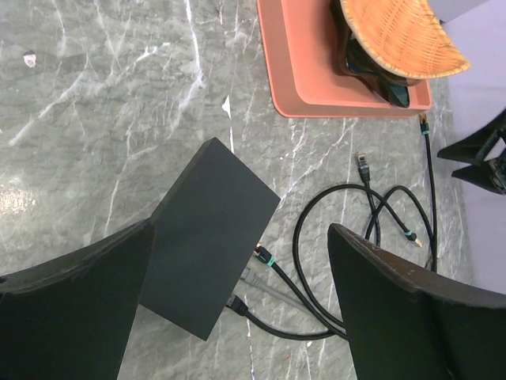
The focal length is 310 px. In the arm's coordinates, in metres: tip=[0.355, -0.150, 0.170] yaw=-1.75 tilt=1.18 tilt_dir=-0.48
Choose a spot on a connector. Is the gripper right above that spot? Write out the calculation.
Connector: pixel (364, 172)
Going straight down, the gripper lands at: (142, 238)
Offset right in the picture: about 0.309 m
Offset up in the picture: about 0.110 m
Picture right, in the arm's axes = (cos(yaw), sin(yaw)) = (cos(-1.75), sin(-1.75)) = (-0.178, -0.984)
Picture up, in the arm's axes = (-sin(yaw), cos(yaw)) = (0.984, -0.178)
Move = offset right * picture right + offset up * picture up = 0.309 * (-0.178, -0.984) + 0.110 * (0.984, -0.178) = (0.053, -0.324) m
Goal = tip + move = (0.355, -0.150) + (0.053, -0.324) = (0.408, -0.474) m
Distance to move = sqrt(0.053^2 + (-0.324)^2) = 0.328 m
Lined up (within 0.02 m)? 0.328 >= 0.02, so no
